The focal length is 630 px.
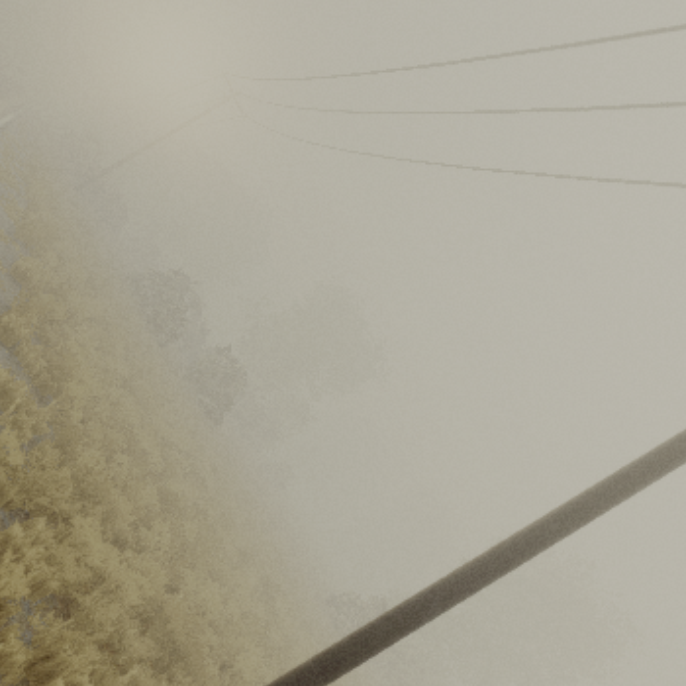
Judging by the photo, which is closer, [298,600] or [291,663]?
[291,663]

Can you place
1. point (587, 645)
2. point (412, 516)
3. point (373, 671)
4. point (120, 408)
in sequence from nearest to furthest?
point (120, 408)
point (373, 671)
point (587, 645)
point (412, 516)

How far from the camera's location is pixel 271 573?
19162 millimetres

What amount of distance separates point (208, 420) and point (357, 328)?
2159cm

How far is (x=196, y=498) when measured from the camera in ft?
50.6

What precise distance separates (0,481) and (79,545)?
3.49 feet

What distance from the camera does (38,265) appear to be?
1371cm

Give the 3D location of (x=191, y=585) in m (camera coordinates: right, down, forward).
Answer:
(-2.59, 4.12, 9.94)

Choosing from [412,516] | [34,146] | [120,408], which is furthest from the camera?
[412,516]

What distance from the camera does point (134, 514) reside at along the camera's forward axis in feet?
30.4

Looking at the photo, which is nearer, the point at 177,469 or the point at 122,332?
the point at 177,469

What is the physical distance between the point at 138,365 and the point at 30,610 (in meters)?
14.9

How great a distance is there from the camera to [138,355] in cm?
2163

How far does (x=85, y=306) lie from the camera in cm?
1647

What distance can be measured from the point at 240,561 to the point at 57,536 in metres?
10.1

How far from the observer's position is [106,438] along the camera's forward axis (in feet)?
34.9

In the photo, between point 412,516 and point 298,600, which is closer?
point 298,600
